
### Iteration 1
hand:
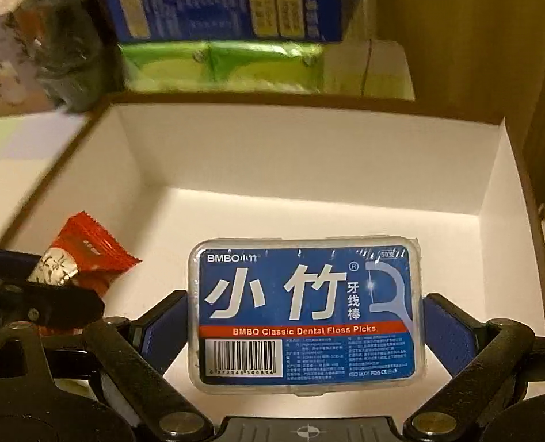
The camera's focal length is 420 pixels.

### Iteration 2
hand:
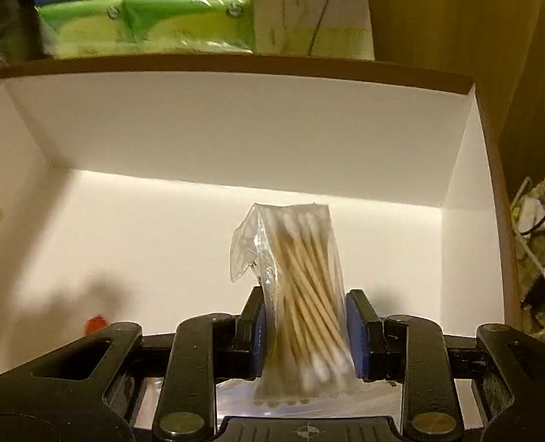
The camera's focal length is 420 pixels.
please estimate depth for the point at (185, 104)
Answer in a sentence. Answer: Measured from the camera, the point at (185, 104) is 10 inches away.
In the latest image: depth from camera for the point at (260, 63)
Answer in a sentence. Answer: From the lens, the point at (260, 63) is about 9 inches away.
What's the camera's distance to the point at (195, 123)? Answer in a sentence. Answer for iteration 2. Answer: The picture puts the point at (195, 123) at a depth of 11 inches.
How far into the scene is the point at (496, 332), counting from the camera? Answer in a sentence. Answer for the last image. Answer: The distance between the lens and the point at (496, 332) is 3 inches.
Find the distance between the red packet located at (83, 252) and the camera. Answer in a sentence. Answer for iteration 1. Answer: The red packet located at (83, 252) sits 8 inches from the camera.
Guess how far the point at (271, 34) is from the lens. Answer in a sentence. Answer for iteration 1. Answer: The distance between the camera and the point at (271, 34) comes out to 17 inches.
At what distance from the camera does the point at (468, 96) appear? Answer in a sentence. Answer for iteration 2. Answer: The picture puts the point at (468, 96) at a depth of 8 inches.
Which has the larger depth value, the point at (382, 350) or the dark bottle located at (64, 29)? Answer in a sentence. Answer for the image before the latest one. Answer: Of the point at (382, 350) and the dark bottle located at (64, 29), the more distant from the viewpoint is the dark bottle located at (64, 29).
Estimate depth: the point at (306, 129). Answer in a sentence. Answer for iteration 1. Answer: From the look of it, the point at (306, 129) is 13 inches from the camera.
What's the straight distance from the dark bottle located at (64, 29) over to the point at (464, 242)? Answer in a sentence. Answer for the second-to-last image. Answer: distance from the dark bottle located at (64, 29) to the point at (464, 242) is roughly 20 inches
